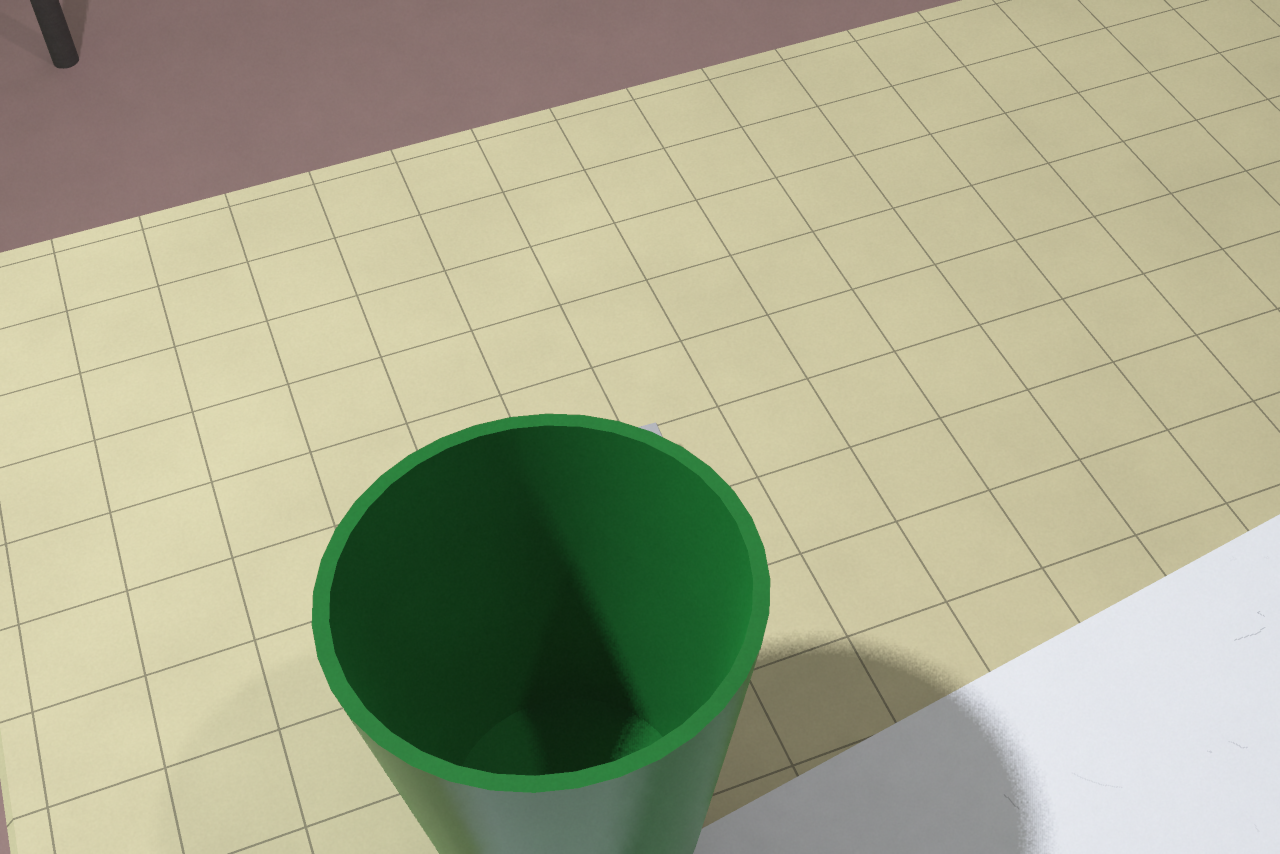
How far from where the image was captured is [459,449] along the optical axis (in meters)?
0.303

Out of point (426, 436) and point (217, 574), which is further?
point (426, 436)

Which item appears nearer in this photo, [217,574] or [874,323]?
[217,574]

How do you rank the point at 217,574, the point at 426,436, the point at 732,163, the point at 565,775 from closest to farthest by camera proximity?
the point at 565,775
the point at 217,574
the point at 426,436
the point at 732,163

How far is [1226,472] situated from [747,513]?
6.54 inches

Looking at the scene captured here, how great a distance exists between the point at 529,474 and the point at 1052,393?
16.6 cm

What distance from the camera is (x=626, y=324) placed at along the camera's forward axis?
43.8cm

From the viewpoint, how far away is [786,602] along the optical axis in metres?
0.377

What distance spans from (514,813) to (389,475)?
0.069 metres

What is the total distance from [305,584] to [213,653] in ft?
0.087

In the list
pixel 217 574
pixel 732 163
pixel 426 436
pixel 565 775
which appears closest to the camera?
pixel 565 775

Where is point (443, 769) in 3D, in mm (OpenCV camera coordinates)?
(-31, 55, 257)

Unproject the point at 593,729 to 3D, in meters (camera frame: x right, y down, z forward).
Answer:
(-0.010, 0.066, 0.350)

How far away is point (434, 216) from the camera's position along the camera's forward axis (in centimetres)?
46.8

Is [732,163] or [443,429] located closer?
[443,429]

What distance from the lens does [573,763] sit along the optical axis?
345 millimetres

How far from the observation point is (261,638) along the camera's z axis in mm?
375

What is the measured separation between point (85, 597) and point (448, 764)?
162 millimetres

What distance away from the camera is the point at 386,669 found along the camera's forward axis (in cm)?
30.6

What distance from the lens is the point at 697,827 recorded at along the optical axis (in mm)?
314

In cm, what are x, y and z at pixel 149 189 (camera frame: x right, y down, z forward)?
(-49.3, -23.9, 162.4)

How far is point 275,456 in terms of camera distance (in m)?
0.411
